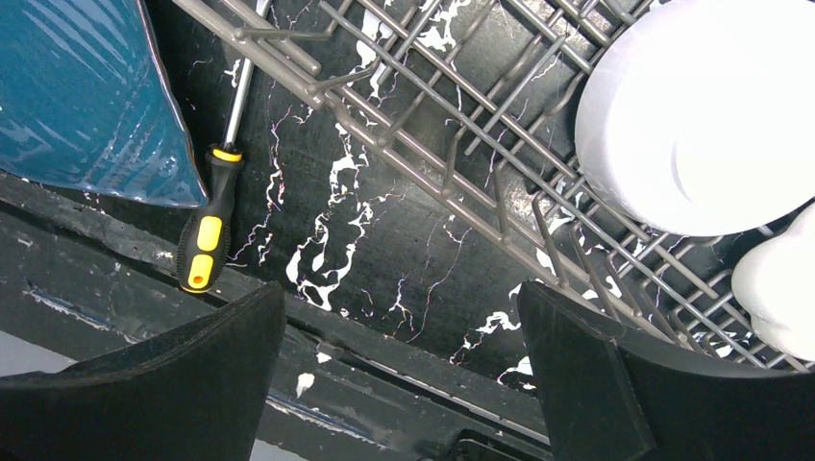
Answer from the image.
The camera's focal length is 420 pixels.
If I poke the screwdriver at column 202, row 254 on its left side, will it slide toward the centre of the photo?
yes
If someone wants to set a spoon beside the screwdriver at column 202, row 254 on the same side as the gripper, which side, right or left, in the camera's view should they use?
right
